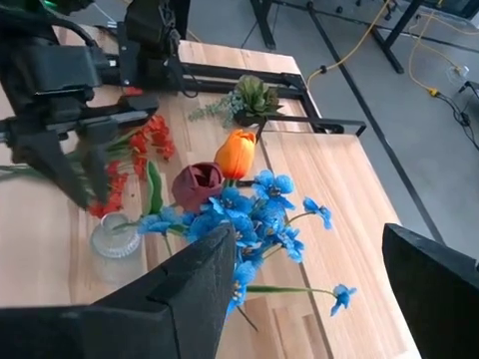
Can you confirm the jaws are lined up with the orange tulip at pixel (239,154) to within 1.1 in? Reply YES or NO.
NO
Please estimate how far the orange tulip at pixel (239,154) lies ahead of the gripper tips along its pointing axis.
16.2 cm
